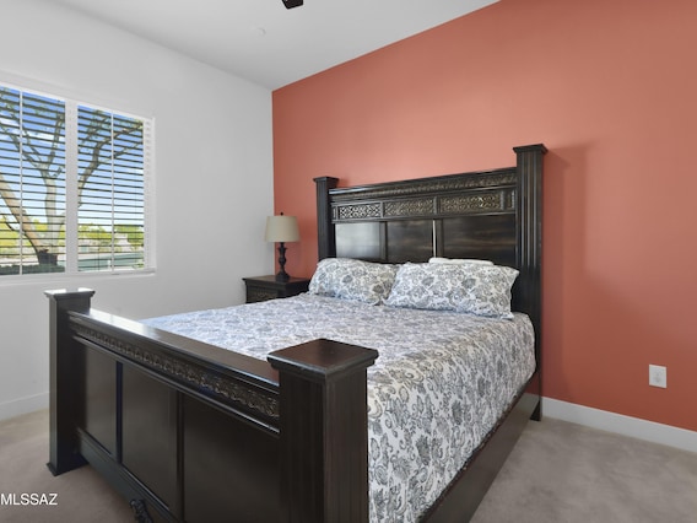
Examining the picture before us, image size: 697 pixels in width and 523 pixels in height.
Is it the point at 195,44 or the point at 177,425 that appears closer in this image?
the point at 177,425

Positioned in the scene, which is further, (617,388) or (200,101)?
(200,101)

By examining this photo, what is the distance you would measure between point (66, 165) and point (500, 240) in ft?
10.1

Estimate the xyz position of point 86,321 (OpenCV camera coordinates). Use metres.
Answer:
(-1.21, 0.28, 1.85)

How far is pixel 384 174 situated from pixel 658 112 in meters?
1.85

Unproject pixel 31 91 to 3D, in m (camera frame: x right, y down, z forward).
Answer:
(-2.13, -1.14, 2.69)

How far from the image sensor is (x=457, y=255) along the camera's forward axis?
2.94m

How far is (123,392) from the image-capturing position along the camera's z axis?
165 centimetres

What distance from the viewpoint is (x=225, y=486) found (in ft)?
3.87

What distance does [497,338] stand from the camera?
200 centimetres

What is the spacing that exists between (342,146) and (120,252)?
6.87 feet

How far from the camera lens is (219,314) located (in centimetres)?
242

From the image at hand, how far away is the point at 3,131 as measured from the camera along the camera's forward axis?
8.48 ft

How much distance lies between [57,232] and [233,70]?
212 centimetres

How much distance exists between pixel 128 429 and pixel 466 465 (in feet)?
4.41

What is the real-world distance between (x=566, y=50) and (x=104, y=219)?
11.3ft

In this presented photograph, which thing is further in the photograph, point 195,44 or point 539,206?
point 195,44

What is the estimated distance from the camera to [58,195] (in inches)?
111

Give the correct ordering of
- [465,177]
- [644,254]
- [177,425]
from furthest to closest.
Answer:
[465,177], [644,254], [177,425]

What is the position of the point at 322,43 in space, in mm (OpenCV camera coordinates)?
(-218, -1797, 3323)

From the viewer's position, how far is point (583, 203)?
2.51 m

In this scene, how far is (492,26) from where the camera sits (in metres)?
2.83

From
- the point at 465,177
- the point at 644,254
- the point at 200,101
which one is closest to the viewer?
the point at 644,254
